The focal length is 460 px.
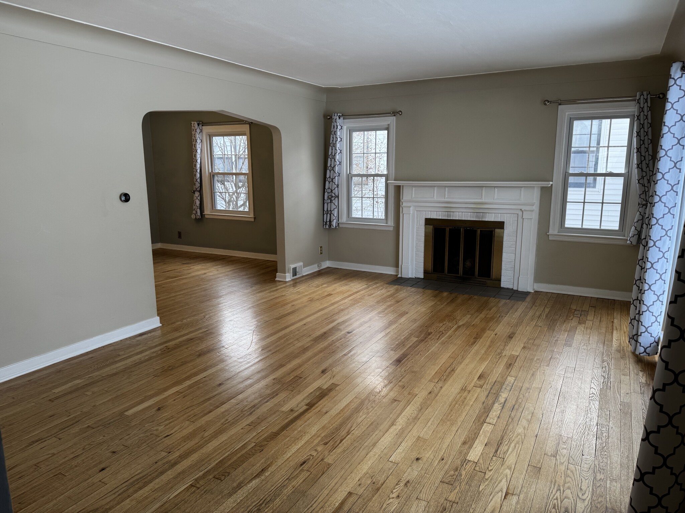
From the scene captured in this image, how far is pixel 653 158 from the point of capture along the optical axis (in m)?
4.82

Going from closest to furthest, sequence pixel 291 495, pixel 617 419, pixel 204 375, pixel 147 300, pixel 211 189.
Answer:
pixel 291 495, pixel 617 419, pixel 204 375, pixel 147 300, pixel 211 189

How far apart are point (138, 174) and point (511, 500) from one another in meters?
3.80

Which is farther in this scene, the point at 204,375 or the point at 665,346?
the point at 204,375

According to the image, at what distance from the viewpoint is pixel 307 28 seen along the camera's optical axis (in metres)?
3.60

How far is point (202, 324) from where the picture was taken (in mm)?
4551

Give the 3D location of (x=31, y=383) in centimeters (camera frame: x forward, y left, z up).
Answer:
(331, 222, -91)

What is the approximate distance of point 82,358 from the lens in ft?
12.3

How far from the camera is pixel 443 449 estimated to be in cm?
251

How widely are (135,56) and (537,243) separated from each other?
471 centimetres

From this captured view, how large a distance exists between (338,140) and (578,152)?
9.98 ft

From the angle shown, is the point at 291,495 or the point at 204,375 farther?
the point at 204,375

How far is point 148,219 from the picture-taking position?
14.3 ft

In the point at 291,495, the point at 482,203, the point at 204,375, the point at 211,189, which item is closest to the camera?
the point at 291,495

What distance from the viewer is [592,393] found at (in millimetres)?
3109

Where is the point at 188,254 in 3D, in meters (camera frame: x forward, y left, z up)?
(8.29, 2.75, 0.04)

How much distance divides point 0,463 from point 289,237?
5.34 meters

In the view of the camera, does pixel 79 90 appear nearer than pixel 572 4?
No

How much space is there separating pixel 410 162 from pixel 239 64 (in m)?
2.57

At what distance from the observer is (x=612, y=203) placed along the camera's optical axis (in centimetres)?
521

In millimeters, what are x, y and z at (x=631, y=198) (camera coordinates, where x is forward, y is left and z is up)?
(5035, -3144, 630)

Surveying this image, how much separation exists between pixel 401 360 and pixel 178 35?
3172 millimetres

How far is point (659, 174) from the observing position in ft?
11.4
